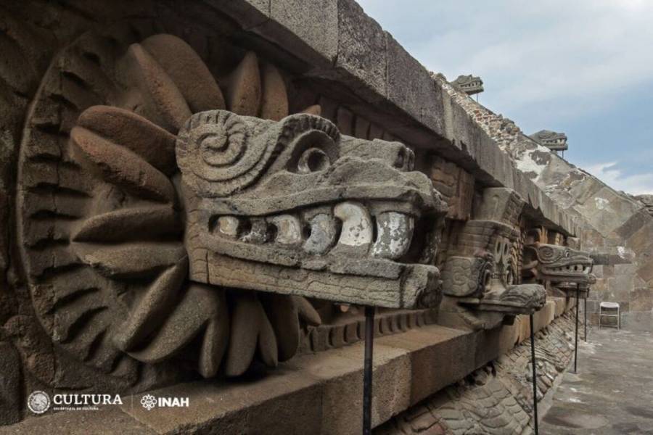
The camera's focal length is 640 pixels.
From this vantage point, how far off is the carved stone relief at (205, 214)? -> about 253 cm
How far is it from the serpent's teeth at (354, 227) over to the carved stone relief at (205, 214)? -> about 65 cm
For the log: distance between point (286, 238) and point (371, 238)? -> about 34 cm
